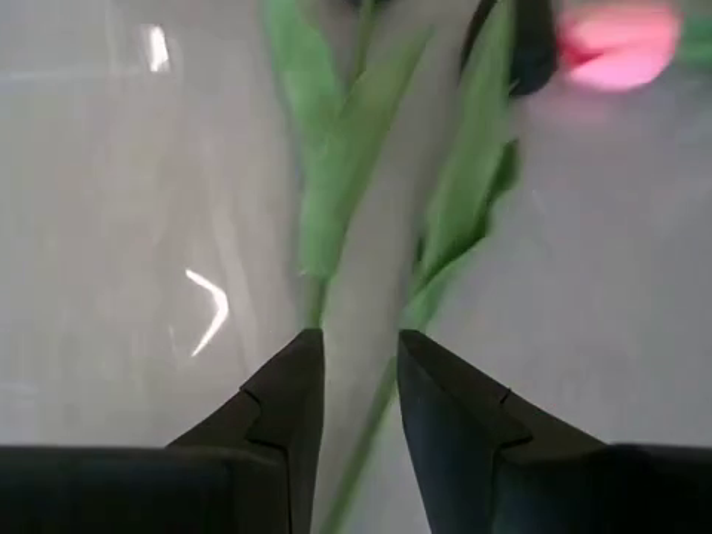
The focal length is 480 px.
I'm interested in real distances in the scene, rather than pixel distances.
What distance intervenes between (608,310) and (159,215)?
153 millimetres

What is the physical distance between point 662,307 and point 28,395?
20.4cm

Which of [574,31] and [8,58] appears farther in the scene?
[574,31]

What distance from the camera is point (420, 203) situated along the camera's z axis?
0.533 feet

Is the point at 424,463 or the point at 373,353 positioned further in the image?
the point at 373,353

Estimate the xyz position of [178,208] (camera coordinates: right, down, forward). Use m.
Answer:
(-0.051, -0.017, 0.136)

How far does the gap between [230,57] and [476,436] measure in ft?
0.470

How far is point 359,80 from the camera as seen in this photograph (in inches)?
6.57

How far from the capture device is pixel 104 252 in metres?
0.125

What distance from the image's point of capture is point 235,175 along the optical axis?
5.70 inches

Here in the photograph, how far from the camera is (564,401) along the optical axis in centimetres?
15.7

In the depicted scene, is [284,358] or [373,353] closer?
[284,358]

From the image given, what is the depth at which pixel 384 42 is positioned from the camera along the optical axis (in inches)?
7.10

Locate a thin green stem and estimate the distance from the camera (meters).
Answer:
[356,460], 0.130 meters

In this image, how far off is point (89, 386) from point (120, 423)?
12 millimetres

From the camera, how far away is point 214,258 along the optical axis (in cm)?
13.5

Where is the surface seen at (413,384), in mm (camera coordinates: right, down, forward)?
(10, 22, 90)

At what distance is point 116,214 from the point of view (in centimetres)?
13.0
